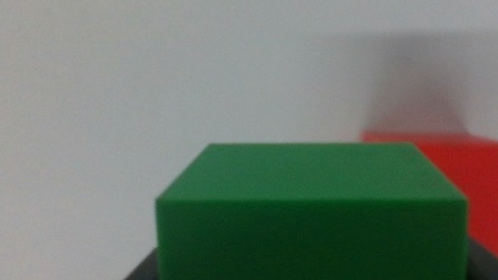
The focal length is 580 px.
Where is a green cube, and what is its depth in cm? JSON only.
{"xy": [313, 235], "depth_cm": 10.1}
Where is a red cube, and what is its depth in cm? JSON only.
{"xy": [474, 159], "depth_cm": 21.2}
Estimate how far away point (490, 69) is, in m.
0.26
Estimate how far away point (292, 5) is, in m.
0.25
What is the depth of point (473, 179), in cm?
21.2
